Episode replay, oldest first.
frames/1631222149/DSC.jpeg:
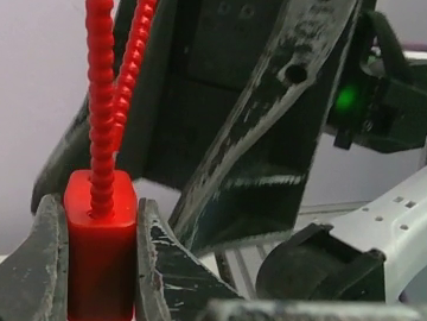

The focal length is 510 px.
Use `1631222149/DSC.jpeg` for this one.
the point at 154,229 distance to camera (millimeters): 114
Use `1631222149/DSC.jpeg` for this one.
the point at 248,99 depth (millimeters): 175
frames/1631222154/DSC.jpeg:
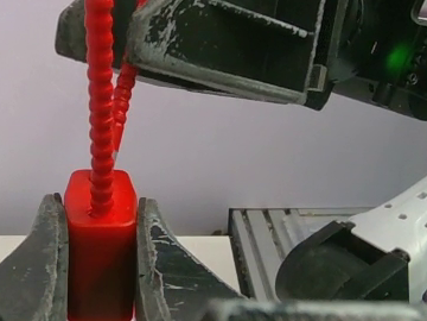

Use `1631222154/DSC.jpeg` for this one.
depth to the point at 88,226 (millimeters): 116
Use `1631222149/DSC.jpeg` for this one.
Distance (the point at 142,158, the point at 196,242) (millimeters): 73
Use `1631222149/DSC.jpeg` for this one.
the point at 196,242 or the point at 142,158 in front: point at 196,242
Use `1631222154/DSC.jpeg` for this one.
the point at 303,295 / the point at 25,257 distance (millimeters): 319
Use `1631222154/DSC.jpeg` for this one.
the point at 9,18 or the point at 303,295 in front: point at 303,295
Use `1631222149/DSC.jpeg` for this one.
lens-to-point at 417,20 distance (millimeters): 685
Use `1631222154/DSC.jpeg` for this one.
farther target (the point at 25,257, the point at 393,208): point at 393,208
